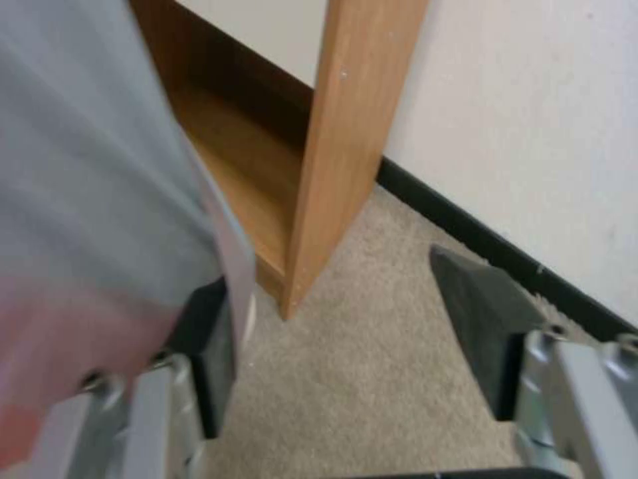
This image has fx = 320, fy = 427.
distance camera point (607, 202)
53.5 centimeters
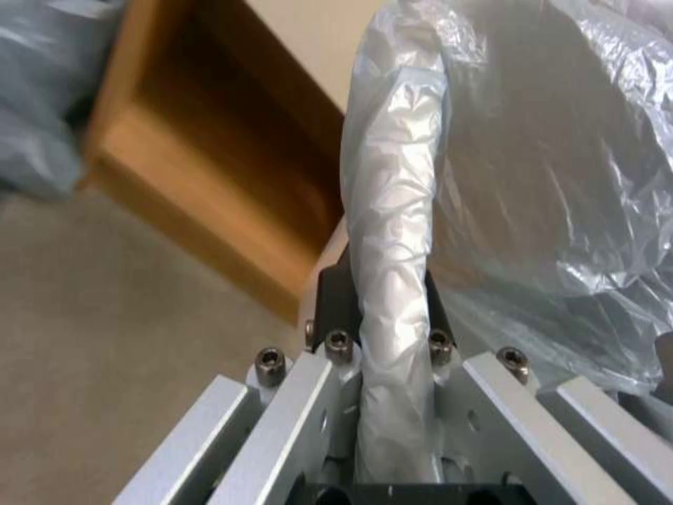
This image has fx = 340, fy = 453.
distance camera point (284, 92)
63.4 centimeters
